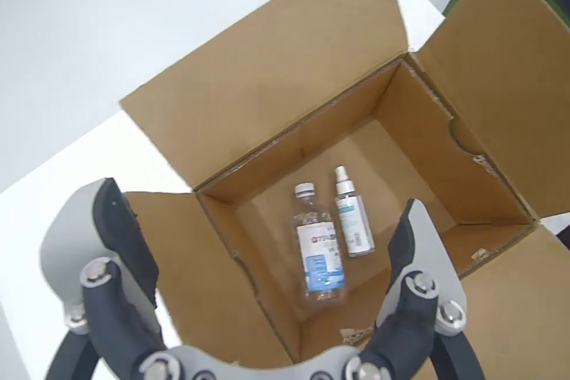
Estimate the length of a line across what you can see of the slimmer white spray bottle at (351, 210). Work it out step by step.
Physical span ≈ 14.0 cm
Endpoints: (340, 166), (363, 255)
Apparent span = √((363 - 340)² + (255 - 166)²) = 92 px
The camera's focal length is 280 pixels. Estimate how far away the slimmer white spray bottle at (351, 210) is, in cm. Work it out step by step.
Distance = focal length × physical span / apparent span = 280 × 14.0 / 92 = 42.6 cm
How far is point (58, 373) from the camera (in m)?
0.073
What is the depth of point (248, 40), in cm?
27.4
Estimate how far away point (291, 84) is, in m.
0.304
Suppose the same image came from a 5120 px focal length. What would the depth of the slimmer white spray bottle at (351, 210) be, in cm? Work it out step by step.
Distance = focal length × physical span / apparent span = 5120 × 14.0 / 92 = 779.1 cm
